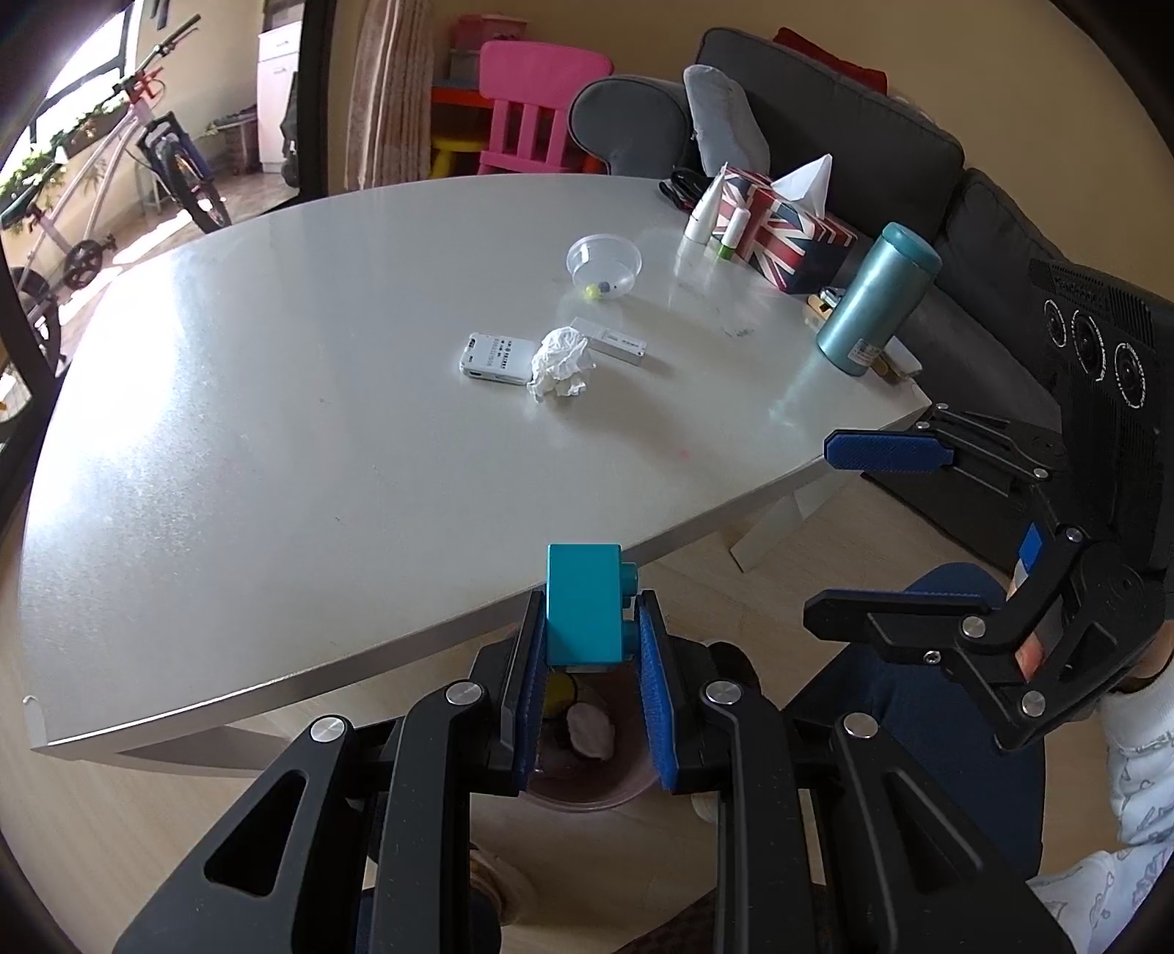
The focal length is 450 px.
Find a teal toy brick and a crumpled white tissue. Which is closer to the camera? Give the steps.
Teal toy brick: pixel (585, 613), depth ≈ 11.1 cm
Crumpled white tissue: pixel (562, 362), depth ≈ 26.3 cm
Compare the depths: 11.1 < 26.3
Closer: teal toy brick
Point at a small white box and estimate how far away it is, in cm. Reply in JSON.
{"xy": [497, 358], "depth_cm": 28.0}
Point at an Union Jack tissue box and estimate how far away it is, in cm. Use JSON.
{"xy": [786, 235], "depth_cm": 41.9}
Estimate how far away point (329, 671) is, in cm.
17.4
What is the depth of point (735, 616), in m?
0.73
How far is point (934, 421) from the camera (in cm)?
16.3
